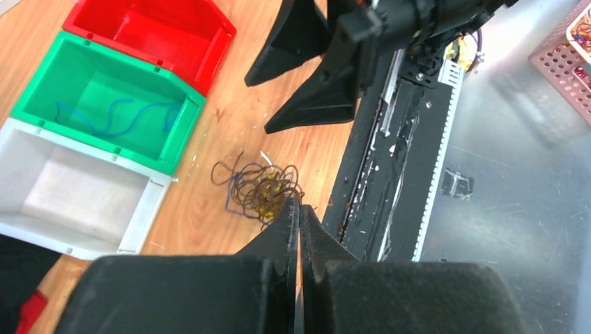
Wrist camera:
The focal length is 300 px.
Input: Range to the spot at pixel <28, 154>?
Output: 37.1 cm or so.
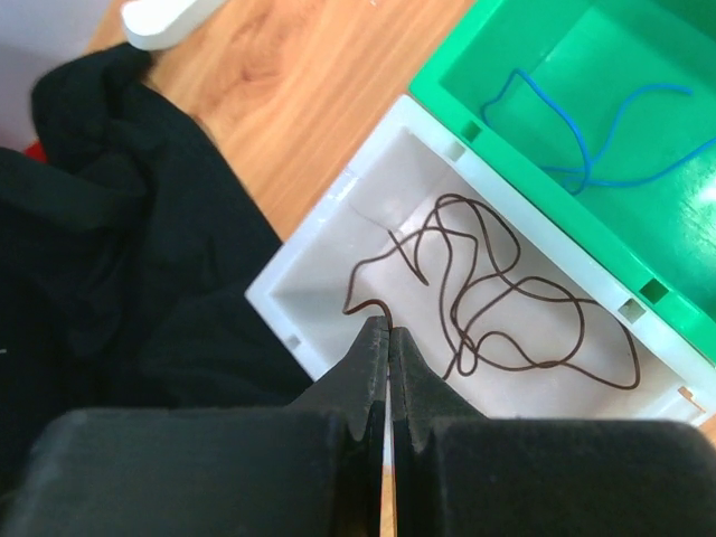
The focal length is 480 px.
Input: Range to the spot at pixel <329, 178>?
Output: 30.9 cm or so.
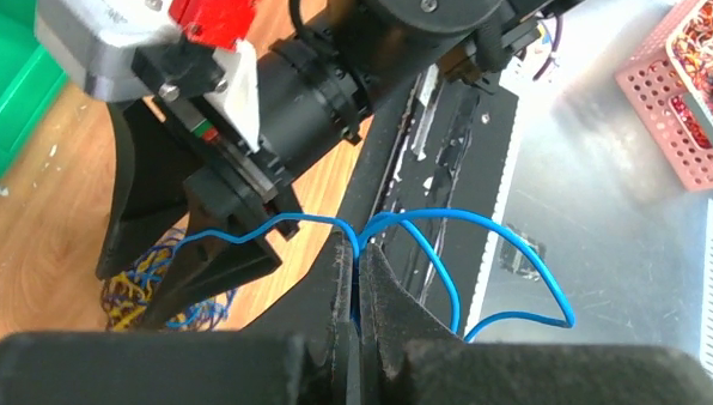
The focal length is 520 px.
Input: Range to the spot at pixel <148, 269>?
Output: 31.7 cm or so.
